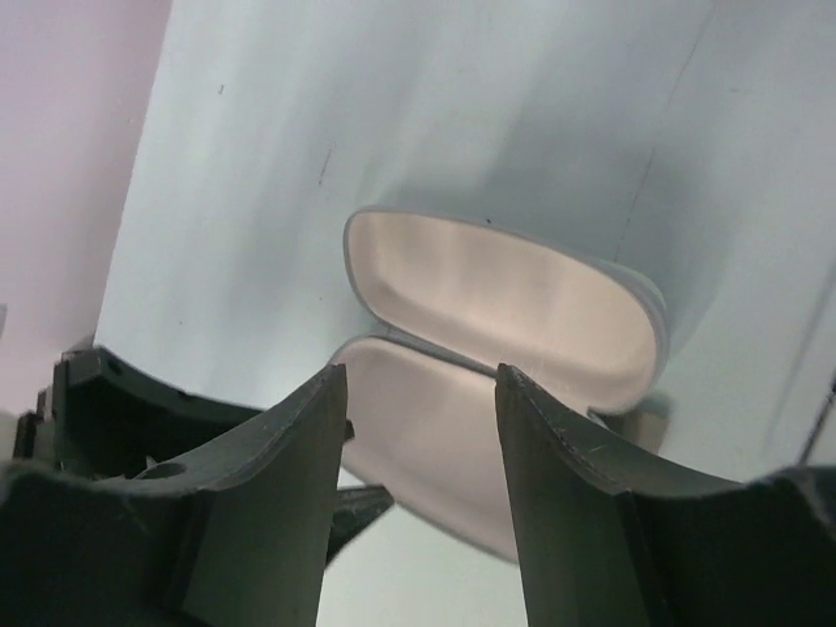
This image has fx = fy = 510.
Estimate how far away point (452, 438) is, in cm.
29.8
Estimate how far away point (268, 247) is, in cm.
38.6
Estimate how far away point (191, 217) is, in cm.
44.2
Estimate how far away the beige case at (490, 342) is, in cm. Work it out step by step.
True size: about 15.4 cm
Edge pixels: (436, 523), (522, 238)
Size in the image = sqrt((522 - 436)^2 + (523 - 238)^2) = 298 px
Distance from the camera = focal length * true size / size in the image = 510 * 15.4 / 298 = 26.4 cm
